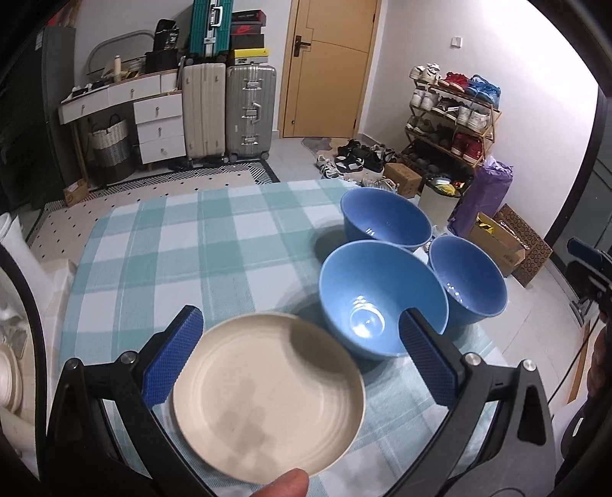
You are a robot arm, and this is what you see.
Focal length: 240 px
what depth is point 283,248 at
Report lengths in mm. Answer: 493 mm, roughly.
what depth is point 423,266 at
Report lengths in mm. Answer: 344 mm, roughly.
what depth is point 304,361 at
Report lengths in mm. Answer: 296 mm, roughly.
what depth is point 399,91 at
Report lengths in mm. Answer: 2160 mm, roughly.
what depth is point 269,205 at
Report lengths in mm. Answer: 608 mm, roughly.
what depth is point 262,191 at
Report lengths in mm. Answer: 654 mm, roughly.
